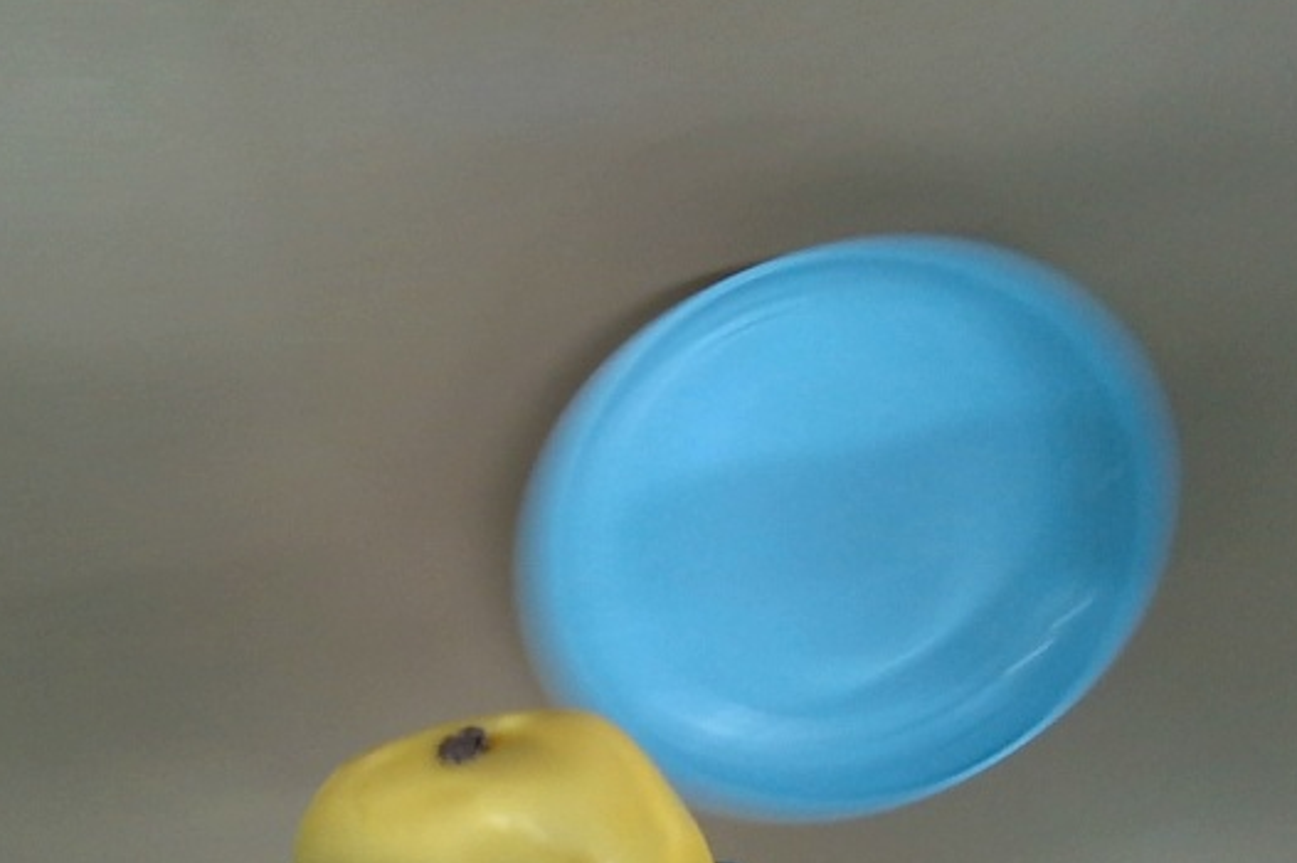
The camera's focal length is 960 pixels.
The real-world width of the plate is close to 22.8 centimetres.
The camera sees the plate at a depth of 32.3 centimetres.
